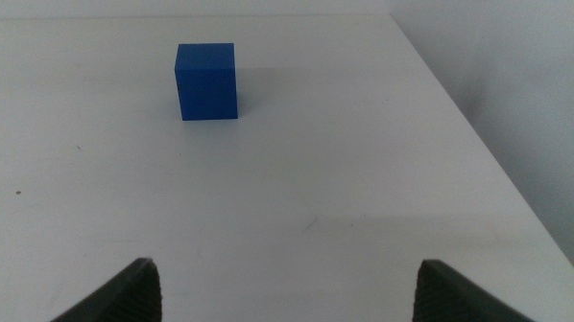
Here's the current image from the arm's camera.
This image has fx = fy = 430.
Operator: To get the blue cube at column 206, row 80 straight ahead of the gripper, up or down in its camera view?
Robot: up
Operator: if the hand moves 48 centimetres straight ahead, does it still fall short of the blue cube at column 206, row 80
Robot: nope
Operator: Is the target, the blue cube at column 206, row 80, left or right of where the fingers are?
Robot: left
